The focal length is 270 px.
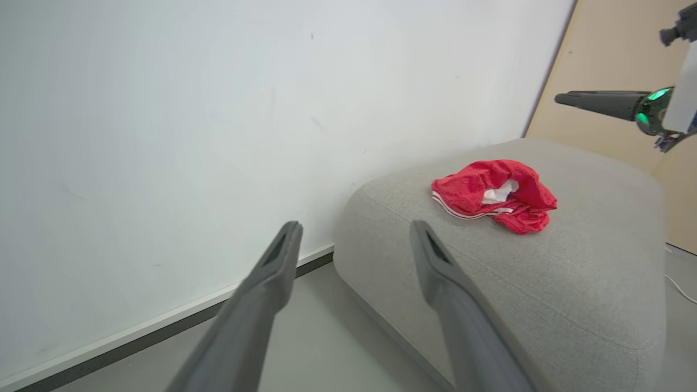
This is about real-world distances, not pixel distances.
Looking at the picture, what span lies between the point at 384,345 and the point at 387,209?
327 mm

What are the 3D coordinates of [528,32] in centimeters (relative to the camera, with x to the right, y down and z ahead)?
(71.1, -69.5, 100.6)

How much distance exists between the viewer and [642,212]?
1.700ft

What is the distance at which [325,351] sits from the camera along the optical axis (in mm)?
579

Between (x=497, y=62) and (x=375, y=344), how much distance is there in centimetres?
103.1

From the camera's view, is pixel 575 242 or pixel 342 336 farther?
pixel 342 336

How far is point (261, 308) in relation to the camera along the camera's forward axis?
0.240ft

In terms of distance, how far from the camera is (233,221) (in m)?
0.551

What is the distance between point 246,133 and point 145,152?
0.162 m

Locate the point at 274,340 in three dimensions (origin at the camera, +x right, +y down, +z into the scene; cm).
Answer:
(-16.5, 29.6, 58.7)

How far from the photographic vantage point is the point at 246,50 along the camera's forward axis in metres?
0.427

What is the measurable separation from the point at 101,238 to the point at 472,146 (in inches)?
47.84

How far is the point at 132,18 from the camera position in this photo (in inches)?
12.68

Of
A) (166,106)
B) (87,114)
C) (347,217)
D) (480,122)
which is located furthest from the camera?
(480,122)

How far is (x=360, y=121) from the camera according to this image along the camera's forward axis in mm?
655

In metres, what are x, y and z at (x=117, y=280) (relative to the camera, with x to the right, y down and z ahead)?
(-0.402, 0.125, 0.445)

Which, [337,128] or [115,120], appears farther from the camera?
[337,128]

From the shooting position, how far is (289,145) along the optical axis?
0.558m

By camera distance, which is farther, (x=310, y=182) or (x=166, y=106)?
(x=310, y=182)

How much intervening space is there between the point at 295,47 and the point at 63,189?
42.1 cm

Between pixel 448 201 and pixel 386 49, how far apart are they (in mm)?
394

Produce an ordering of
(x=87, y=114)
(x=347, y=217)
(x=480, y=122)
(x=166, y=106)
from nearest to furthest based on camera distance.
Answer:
(x=87, y=114)
(x=166, y=106)
(x=347, y=217)
(x=480, y=122)

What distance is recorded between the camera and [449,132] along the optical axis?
37.17 inches
